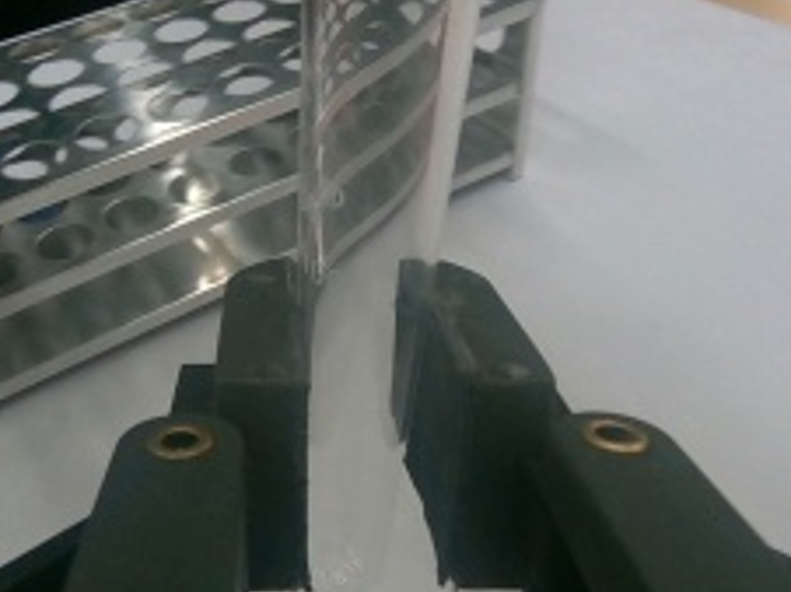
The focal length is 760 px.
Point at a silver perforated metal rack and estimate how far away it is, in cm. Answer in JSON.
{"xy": [78, 187], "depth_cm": 21.4}
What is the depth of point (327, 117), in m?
0.072
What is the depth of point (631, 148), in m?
0.318
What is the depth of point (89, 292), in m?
0.250
